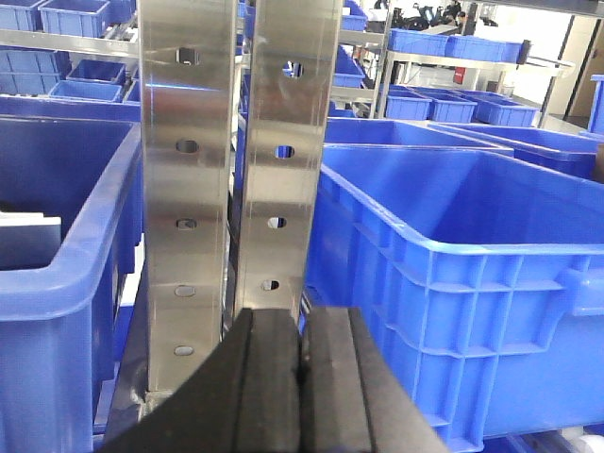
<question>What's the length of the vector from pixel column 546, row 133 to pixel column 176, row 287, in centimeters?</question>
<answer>Roughly 114.8 centimeters</answer>
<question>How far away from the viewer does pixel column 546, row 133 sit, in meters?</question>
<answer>Roughly 1.176 meters</answer>
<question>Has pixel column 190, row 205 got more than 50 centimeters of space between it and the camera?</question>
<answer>Nope</answer>
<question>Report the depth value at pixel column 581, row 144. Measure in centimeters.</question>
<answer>Roughly 119.0 centimeters</answer>
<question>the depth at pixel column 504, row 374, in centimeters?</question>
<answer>Roughly 34.2 centimeters</answer>
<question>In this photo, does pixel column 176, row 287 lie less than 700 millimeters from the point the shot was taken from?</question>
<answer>Yep</answer>
